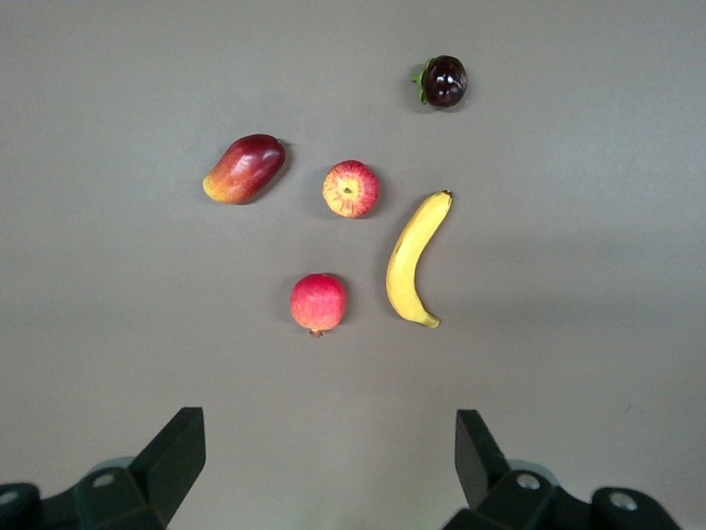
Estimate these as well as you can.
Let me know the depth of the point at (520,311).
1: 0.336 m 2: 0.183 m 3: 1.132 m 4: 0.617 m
4
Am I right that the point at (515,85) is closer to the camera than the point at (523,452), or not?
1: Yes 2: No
1
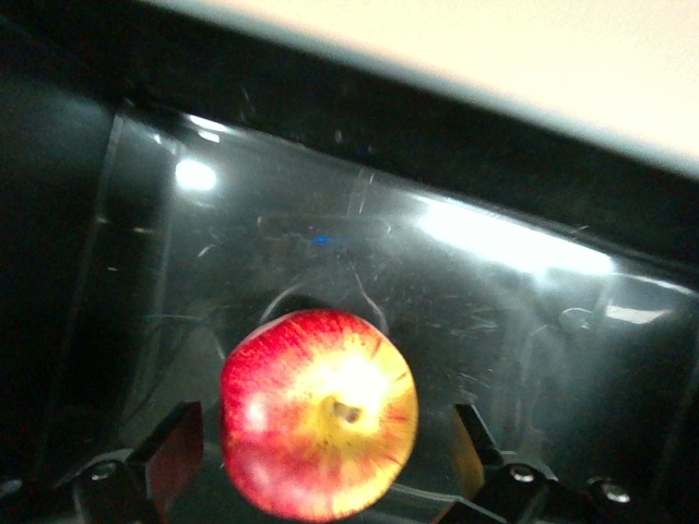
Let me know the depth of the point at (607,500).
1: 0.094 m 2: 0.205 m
1
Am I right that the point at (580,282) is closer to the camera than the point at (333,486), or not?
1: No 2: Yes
1
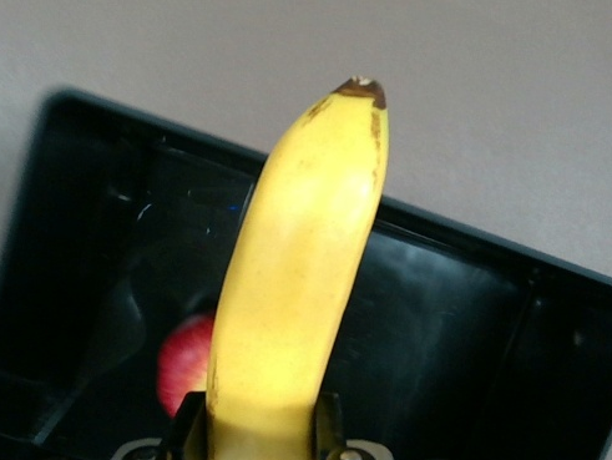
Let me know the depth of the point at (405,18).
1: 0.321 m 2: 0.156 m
1
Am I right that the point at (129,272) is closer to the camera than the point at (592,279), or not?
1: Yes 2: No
2
